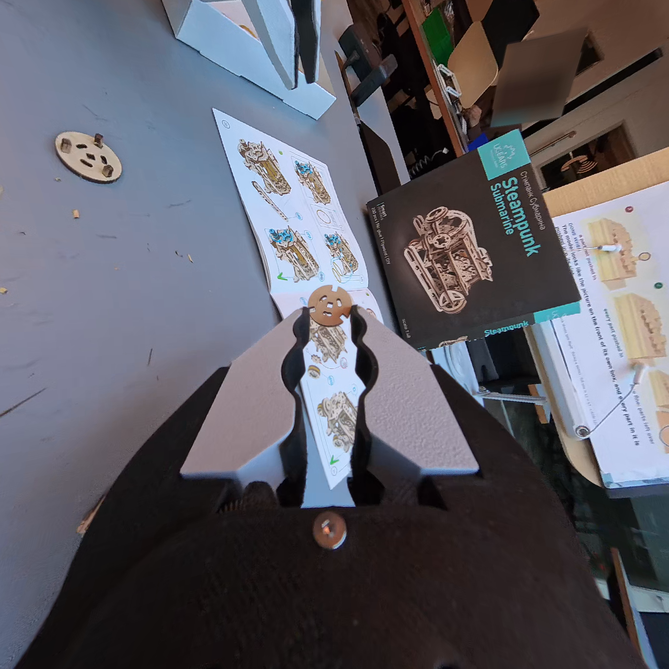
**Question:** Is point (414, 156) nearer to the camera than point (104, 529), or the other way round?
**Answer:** point (104, 529)

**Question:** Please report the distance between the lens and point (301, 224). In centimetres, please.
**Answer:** 25.9 centimeters

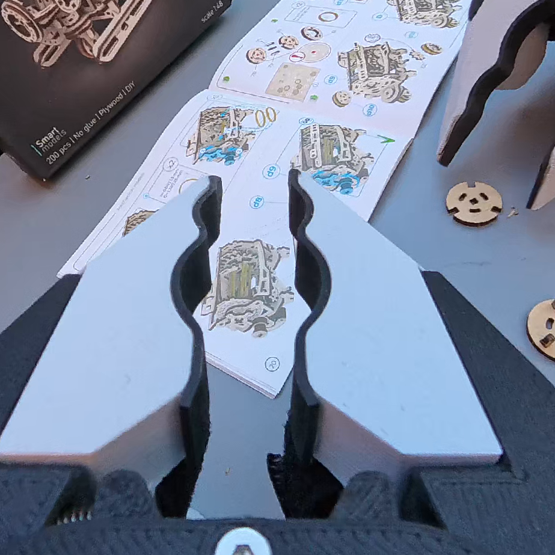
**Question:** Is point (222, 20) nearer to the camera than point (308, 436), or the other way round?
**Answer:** point (308, 436)

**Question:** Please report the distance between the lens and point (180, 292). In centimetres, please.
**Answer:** 9.6 centimeters

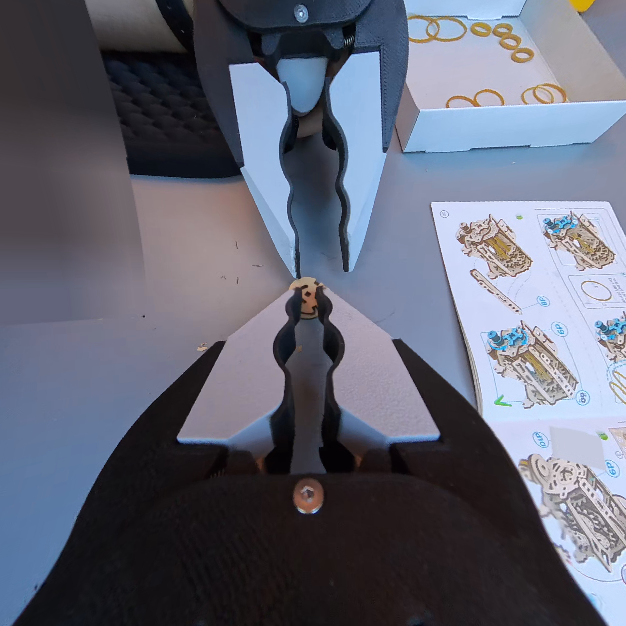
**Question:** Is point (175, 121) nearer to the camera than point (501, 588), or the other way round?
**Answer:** point (501, 588)

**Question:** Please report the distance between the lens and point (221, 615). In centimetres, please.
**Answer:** 3.8 centimeters

